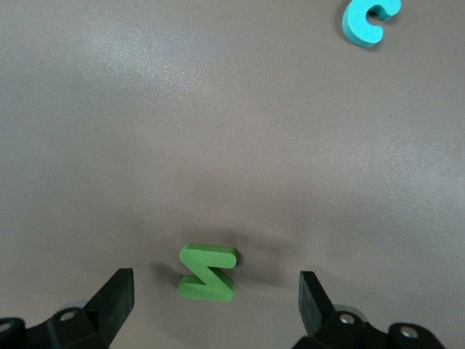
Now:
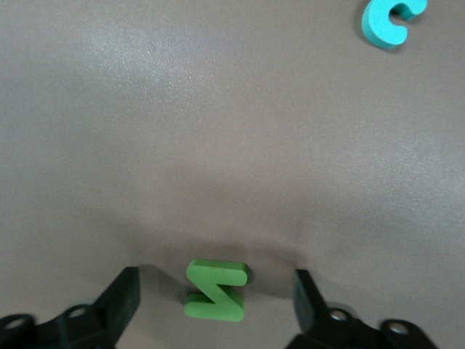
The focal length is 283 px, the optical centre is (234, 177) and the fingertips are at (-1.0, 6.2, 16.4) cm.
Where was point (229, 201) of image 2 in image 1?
[219, 189]
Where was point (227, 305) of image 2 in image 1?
[218, 286]
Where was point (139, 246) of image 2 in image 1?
[135, 232]
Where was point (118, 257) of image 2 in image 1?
[116, 243]
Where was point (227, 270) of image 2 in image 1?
[217, 254]
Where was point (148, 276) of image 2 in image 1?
[144, 260]
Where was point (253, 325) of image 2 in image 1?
[242, 306]
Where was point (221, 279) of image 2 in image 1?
[212, 262]
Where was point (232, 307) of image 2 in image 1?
[222, 288]
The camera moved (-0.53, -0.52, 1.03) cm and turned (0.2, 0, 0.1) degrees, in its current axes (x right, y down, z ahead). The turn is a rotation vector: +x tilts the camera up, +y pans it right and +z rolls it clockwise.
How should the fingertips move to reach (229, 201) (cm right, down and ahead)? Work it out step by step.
In image 1: (219, 189)
Lens distortion: small
With the camera's turn undone = (219, 189) rotated by (-0.2, 0, -0.1) degrees = (219, 190)
Disparity in y = 190 - 201 = -11 px
Pixels from centre = 190 - 177 = 13 px
Depth = (focal length * move down - pixels from centre * move ahead) / disparity = (283 * (-0.52) - 13 * 1.03) / (-11) = (-147.16 - 13.39) / (-11) = -160.55 / (-11) = 14.6 cm
Right of the camera = (x - centre x) * depth / focal length = (229 - 234) * 14.6 / 283 = -0.3 cm
Down from the camera = (y - centre y) * depth / focal length = (201 - 177) * 14.6 / 283 = 1.2 cm
Offset = (right, down, depth) - fingertips = (-0.3, 1.2, 14.6) - (-1.0, 6.2, 16.4) = (0.7, -5.0, -1.8) cm
Would the fingertips close on that exact spot? no
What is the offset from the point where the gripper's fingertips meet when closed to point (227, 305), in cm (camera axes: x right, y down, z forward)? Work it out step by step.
In image 1: (218, 286)
Lens distortion: small
With the camera's turn undone = (218, 286) rotated by (-0.2, 0, -0.1) degrees = (218, 287)
Disparity in y = 287 - 305 = -18 px
Pixels from centre = 287 - 177 = 110 px
Depth = (focal length * move down - pixels from centre * move ahead) / disparity = (283 * (-0.52) - 110 * 1.03) / (-18) = (-147.16 - 113.3) / (-18) = -260.46 / (-18) = 14.5 cm
Right of the camera = (x - centre x) * depth / focal length = (227 - 234) * 14.5 / 283 = -0.4 cm
Down from the camera = (y - centre y) * depth / focal length = (305 - 177) * 14.5 / 283 = 6.6 cm
Offset = (right, down, depth) - fingertips = (-0.4, 6.6, 14.5) - (-1.0, 6.2, 16.4) = (0.6, 0.4, -1.9) cm
Would the fingertips close on that exact spot? yes
